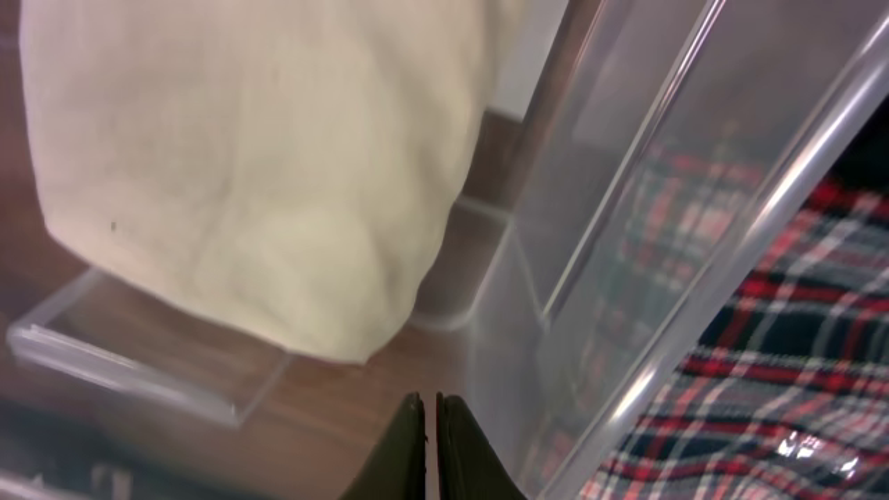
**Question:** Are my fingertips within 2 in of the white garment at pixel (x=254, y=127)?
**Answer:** No

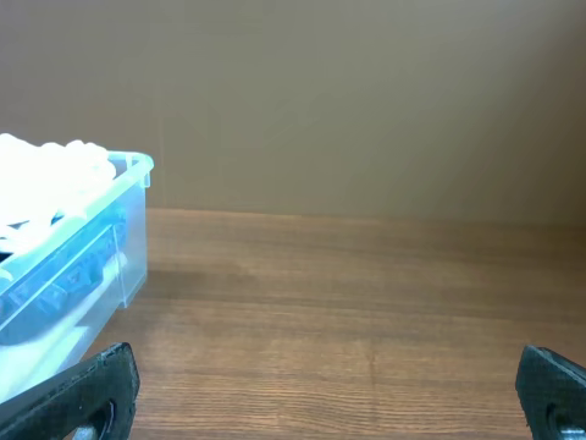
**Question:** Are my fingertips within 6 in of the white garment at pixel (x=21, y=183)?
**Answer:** No

